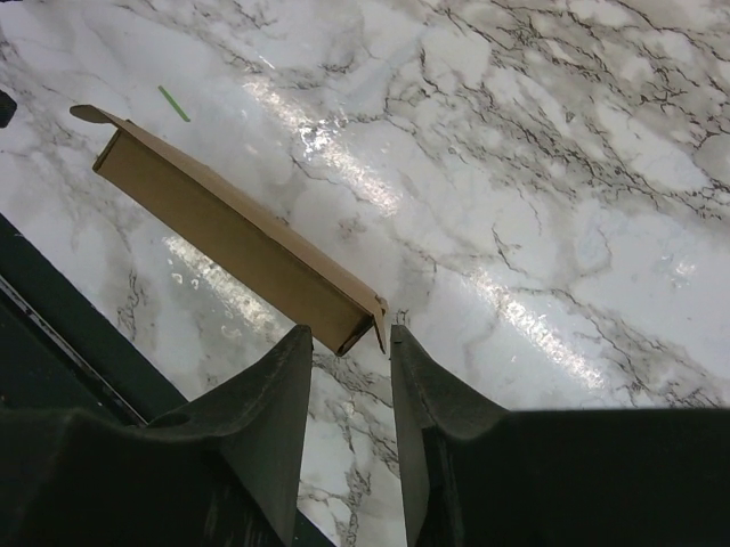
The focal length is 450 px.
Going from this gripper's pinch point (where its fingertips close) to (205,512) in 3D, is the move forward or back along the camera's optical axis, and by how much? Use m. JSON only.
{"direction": "back", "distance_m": 0.090}

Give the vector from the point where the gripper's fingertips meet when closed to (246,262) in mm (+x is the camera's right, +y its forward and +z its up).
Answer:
(-42, 28, 25)

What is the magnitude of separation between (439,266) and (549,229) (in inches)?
2.60

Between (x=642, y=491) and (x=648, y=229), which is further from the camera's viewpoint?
(x=648, y=229)

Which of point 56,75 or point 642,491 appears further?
point 56,75

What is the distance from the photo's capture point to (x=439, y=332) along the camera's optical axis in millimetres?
258

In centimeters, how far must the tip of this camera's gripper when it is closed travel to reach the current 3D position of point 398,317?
11.2

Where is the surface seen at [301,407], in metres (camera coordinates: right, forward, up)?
(-0.018, 0.124, -0.036)

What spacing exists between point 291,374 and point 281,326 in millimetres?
160

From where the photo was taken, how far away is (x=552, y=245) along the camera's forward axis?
0.256 metres

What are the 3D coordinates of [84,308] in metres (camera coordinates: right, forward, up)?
(-0.173, 0.270, -0.020)

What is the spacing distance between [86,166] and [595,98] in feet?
1.001

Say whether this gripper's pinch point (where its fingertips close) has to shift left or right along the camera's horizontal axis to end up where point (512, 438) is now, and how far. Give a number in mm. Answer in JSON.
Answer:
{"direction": "right", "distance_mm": 17}

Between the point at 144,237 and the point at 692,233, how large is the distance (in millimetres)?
320

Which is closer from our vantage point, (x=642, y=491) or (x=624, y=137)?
(x=642, y=491)

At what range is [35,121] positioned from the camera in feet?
0.891

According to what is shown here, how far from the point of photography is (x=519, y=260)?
25.7 centimetres

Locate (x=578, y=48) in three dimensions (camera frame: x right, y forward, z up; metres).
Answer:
(0.122, 0.256, 0.132)

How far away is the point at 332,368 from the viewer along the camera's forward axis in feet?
0.857

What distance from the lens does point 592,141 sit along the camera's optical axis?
0.837ft

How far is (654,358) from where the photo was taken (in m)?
0.253

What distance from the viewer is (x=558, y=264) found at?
0.256m

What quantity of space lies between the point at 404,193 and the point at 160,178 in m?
0.133

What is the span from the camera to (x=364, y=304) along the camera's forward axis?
0.540ft
